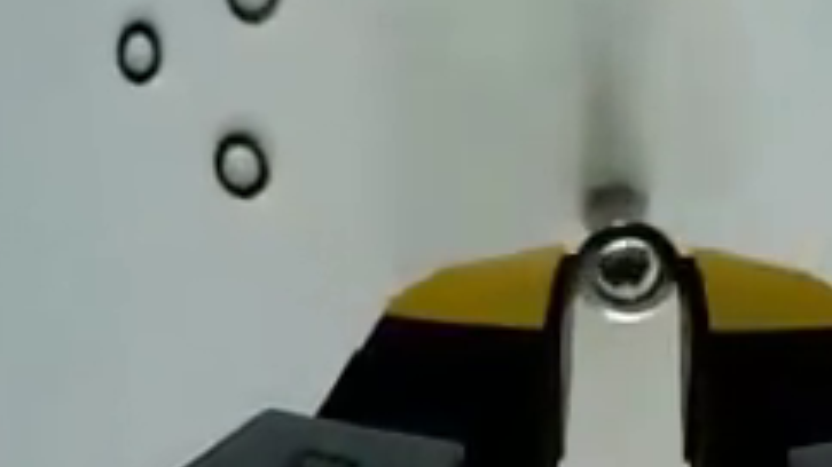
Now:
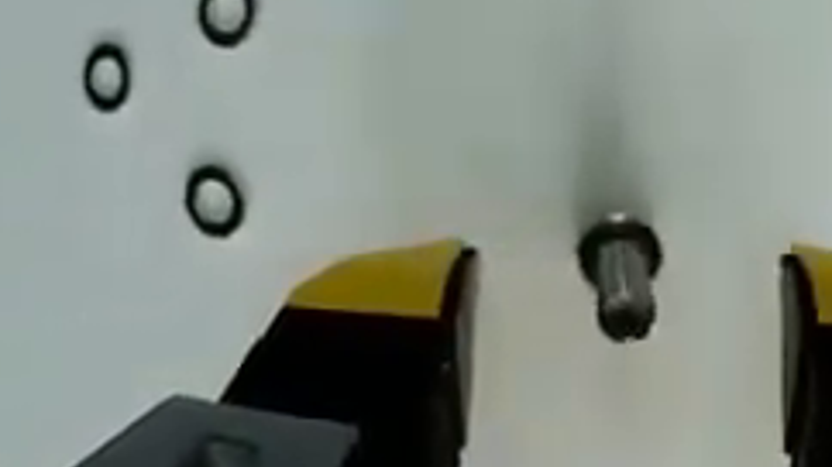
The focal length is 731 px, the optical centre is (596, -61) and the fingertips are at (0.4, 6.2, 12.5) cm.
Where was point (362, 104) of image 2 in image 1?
[380, 78]
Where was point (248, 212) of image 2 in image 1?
[272, 176]
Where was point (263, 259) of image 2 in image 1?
[287, 221]
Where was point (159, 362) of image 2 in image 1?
[189, 322]
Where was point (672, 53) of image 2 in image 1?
[664, 38]
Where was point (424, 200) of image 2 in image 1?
[438, 172]
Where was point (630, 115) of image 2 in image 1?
[627, 95]
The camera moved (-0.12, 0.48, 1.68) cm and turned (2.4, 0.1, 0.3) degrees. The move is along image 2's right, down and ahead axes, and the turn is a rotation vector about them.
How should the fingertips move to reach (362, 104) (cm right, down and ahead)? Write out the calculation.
Same point in image 1: (380, 78)
Lens distortion: too large to triangulate
Depth by eye ≈ 16.8 cm
Right of the camera ≈ -5.7 cm
Down from the camera ≈ 4.0 cm
From the fingertips = (right, down, depth) − fingertips = (-5.7, 4.0, 16.8) − (0.4, 6.2, 12.5) = (-6.1, -2.2, 4.3) cm
Would closing now pinch that exact spot? no
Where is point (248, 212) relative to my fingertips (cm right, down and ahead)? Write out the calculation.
Same point in image 1: (272, 176)
Lens distortion: too large to triangulate
Depth by eye ≈ 16.0 cm
Right of the camera ≈ -8.8 cm
Down from the camera ≈ 6.9 cm
From the fingertips = (right, down, depth) − fingertips = (-8.8, 6.9, 16.0) − (0.4, 6.2, 12.5) = (-9.2, 0.7, 3.5) cm
Would closing now pinch that exact spot? no
